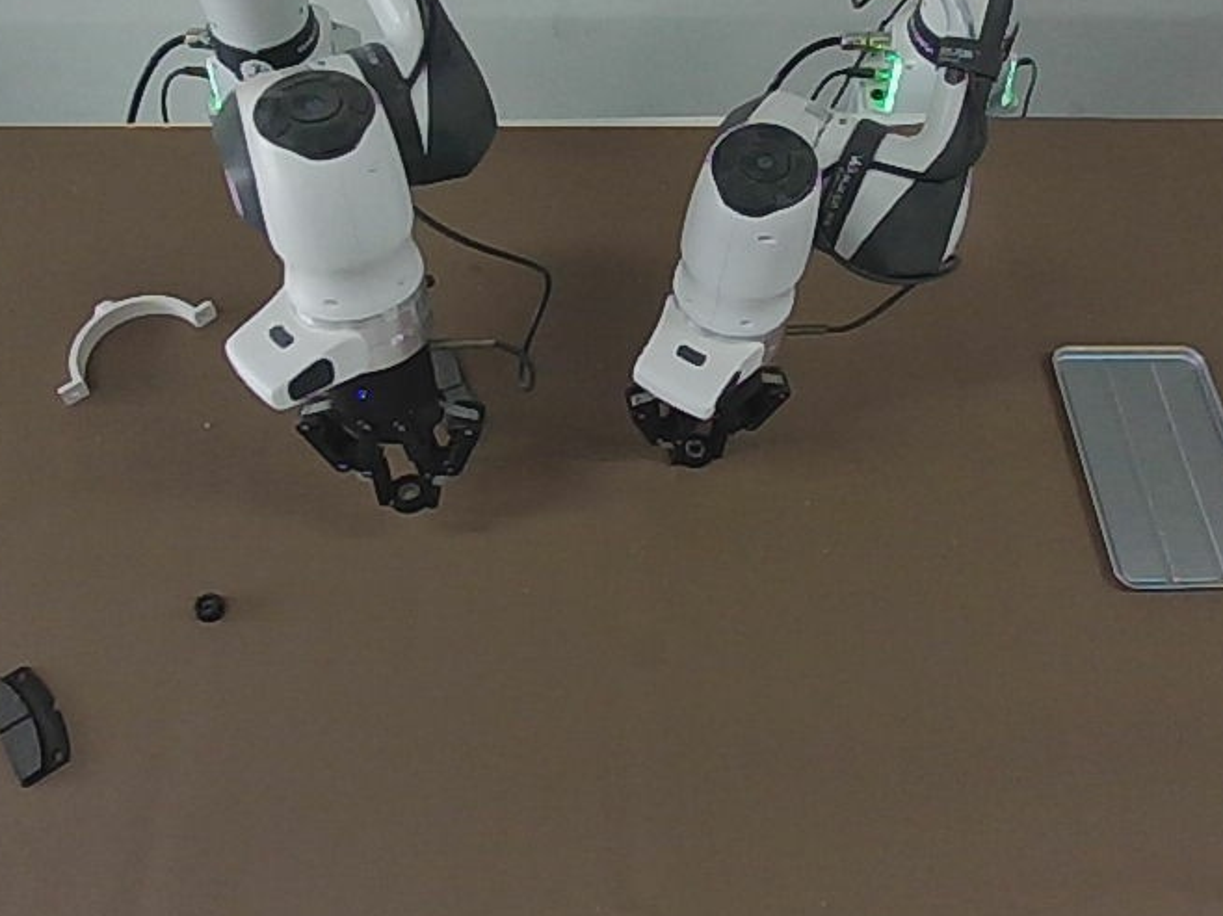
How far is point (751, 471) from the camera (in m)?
0.99
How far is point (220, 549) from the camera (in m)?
0.94
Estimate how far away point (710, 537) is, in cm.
95.6
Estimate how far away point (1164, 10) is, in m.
1.95
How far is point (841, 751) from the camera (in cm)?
85.5
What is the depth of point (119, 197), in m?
1.17
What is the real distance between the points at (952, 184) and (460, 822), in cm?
56.7
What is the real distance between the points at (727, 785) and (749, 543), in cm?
19.6
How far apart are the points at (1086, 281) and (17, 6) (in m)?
1.68
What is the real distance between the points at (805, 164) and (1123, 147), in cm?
66.3
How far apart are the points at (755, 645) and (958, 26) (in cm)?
48.7
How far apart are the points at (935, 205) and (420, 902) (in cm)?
59.4
